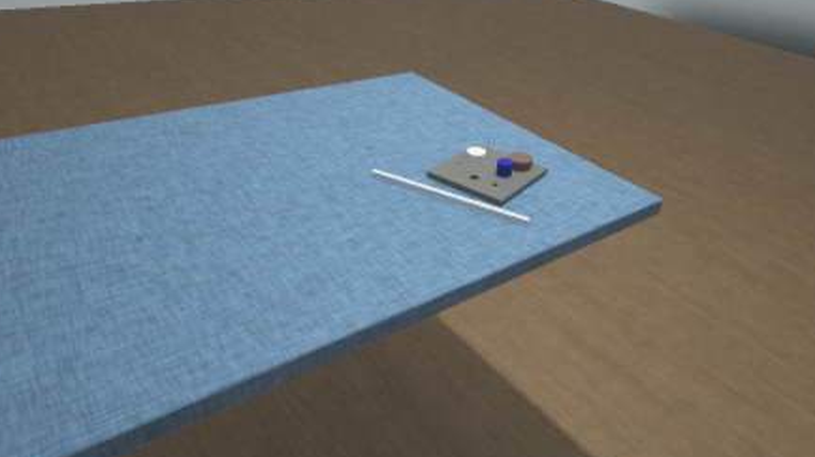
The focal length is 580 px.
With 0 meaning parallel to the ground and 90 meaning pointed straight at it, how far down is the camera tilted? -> 32°.
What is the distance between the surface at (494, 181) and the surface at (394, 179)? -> 15.8 centimetres.
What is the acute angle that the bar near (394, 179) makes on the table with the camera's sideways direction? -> 31°.
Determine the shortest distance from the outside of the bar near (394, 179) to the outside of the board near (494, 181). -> 2.0 centimetres.
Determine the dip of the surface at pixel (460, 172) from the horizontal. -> 1°.
